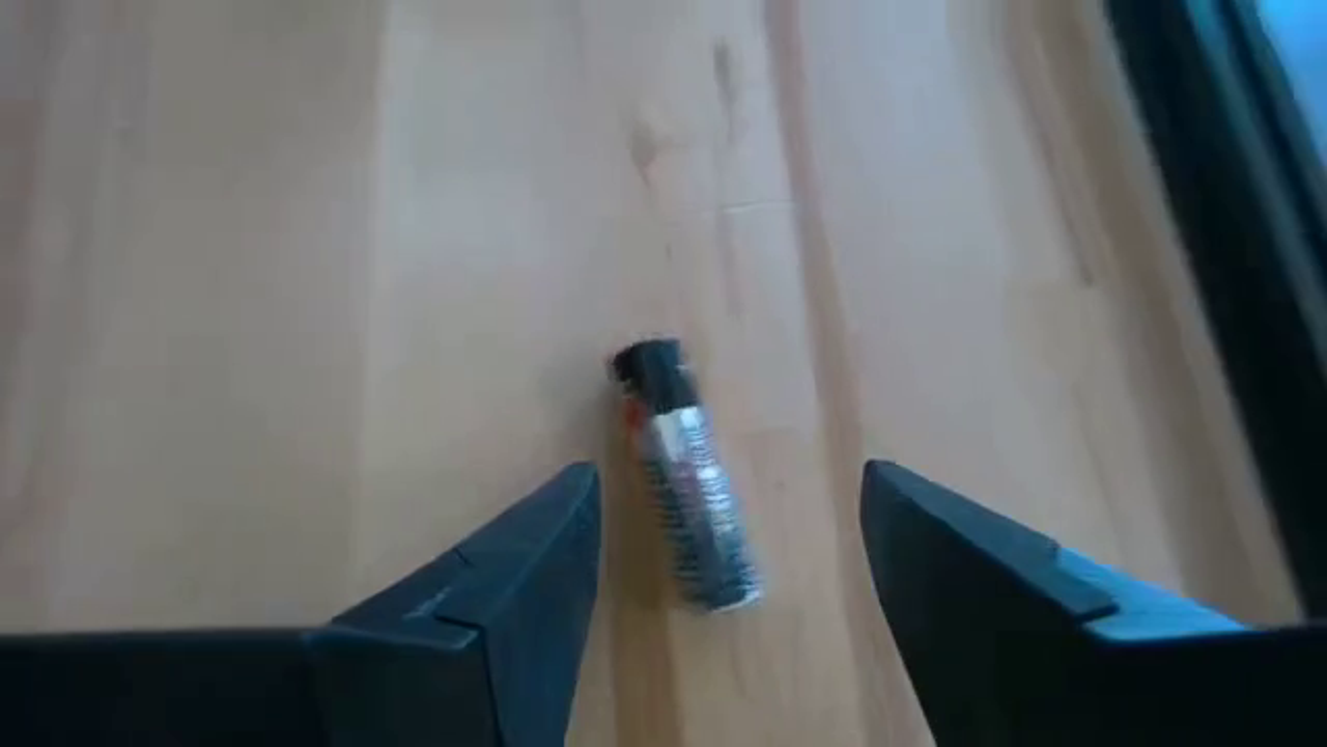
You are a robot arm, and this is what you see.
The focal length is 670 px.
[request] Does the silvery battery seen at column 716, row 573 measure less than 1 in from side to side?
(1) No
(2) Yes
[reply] (2) Yes
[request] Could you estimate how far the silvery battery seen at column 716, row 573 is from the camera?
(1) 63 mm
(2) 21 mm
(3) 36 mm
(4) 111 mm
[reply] (4) 111 mm
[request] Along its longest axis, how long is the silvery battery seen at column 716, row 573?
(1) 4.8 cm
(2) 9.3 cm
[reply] (1) 4.8 cm
